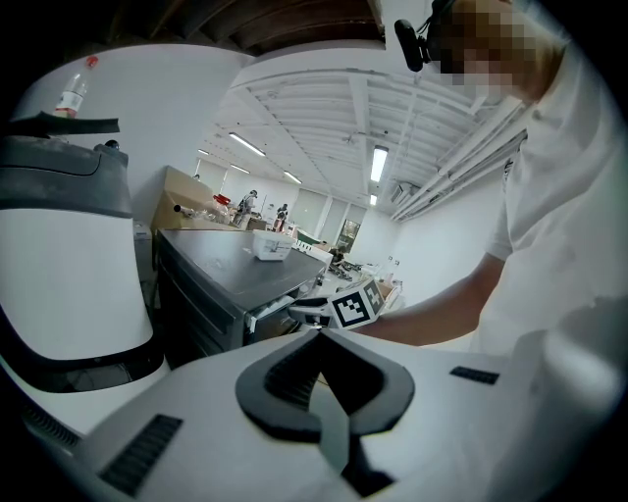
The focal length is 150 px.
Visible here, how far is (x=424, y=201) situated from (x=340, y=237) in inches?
104.07

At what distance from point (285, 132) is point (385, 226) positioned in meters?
3.79

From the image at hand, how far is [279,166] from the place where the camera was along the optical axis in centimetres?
458.0

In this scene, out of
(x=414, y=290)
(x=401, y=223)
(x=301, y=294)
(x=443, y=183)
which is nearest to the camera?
(x=301, y=294)

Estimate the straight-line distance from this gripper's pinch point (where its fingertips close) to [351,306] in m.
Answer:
0.14

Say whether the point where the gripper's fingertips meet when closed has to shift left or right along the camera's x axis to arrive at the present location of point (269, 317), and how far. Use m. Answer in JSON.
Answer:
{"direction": "left", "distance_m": 0.118}

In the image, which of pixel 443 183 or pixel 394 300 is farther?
pixel 394 300

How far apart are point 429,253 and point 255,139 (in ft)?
15.70

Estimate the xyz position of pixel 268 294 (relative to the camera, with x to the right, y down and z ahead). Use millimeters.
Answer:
(-111, 100, 337)

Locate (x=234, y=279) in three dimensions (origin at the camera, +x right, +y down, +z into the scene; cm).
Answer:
(-20.0, 6.8, 33.6)

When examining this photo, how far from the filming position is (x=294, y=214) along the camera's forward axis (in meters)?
4.97

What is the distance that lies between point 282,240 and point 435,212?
3329 millimetres

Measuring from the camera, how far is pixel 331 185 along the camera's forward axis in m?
4.61

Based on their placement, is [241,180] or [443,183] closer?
[443,183]

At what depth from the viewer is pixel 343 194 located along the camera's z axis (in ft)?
14.98

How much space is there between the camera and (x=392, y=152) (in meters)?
1.86

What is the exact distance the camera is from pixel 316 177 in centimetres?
459.2

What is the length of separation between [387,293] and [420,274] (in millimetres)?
756

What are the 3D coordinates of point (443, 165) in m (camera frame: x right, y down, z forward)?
(1.766, -1.212, 1.489)

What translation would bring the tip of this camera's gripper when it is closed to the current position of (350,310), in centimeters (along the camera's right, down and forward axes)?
(5.2, 4.4, 12.7)

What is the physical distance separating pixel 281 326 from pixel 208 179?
6351 mm

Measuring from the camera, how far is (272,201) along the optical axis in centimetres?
491.0

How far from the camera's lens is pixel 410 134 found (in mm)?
1462

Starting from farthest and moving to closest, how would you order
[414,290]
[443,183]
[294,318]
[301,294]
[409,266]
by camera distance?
1. [409,266]
2. [414,290]
3. [443,183]
4. [301,294]
5. [294,318]

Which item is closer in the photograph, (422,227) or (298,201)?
(422,227)

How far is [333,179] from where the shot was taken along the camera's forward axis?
4465 mm

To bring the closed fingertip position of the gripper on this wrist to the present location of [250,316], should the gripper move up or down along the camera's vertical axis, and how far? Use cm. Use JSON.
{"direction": "down", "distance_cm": 7.4}
